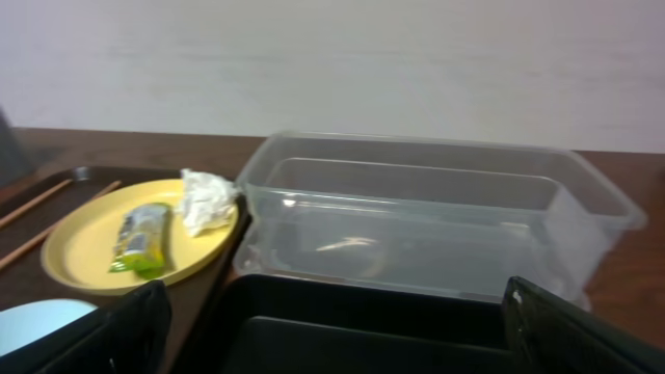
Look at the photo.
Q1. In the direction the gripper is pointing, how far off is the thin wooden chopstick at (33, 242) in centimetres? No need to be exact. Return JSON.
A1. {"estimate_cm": 22}

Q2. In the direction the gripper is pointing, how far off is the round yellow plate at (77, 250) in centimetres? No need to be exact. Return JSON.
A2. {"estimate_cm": 21}

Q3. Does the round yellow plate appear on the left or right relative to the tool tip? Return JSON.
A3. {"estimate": "left"}

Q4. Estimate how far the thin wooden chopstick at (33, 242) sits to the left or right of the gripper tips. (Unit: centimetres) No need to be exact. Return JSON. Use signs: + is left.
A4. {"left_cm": 32}

